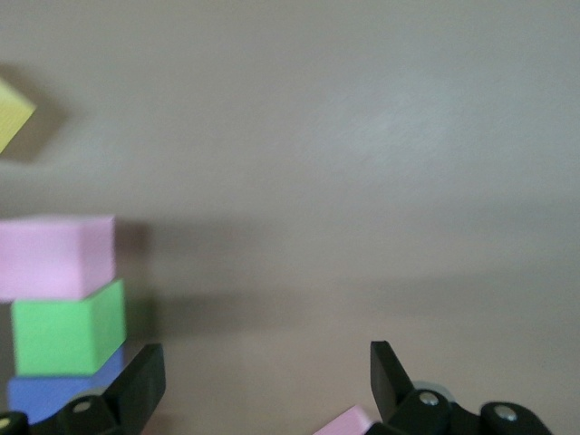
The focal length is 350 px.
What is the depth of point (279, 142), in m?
0.317
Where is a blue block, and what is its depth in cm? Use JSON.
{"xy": [34, 396], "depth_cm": 26.1}
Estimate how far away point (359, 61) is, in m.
0.312
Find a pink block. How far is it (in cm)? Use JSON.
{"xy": [55, 257], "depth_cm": 25.0}
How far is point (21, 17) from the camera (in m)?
0.293
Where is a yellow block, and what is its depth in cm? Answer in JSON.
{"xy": [16, 109], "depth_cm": 28.3}
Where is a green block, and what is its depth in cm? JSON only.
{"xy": [63, 337], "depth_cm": 25.7}
